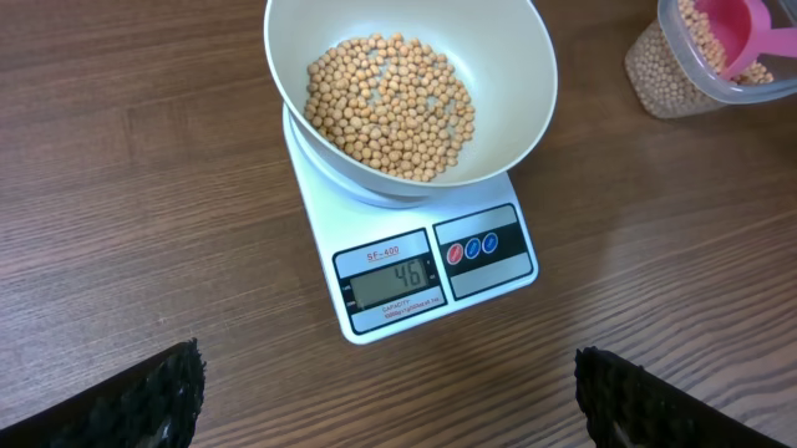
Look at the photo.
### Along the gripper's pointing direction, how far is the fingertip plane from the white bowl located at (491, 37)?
23.3 cm.

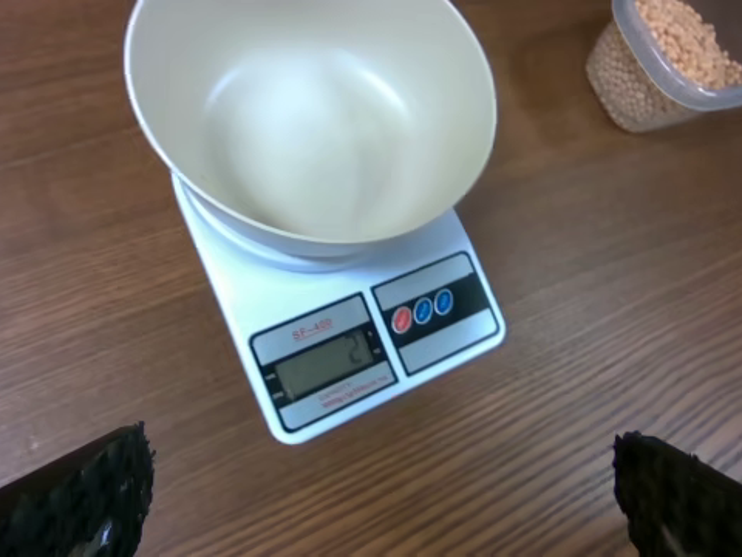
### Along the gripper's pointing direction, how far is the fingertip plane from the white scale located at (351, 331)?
16.7 cm.

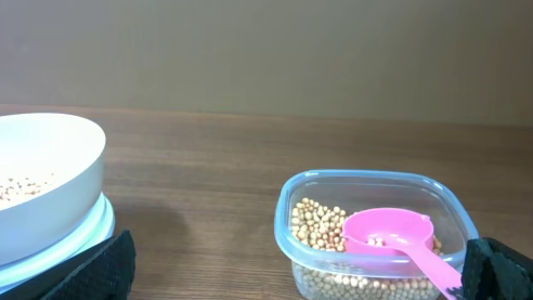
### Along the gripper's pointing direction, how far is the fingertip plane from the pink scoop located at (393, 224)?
17.6 cm.

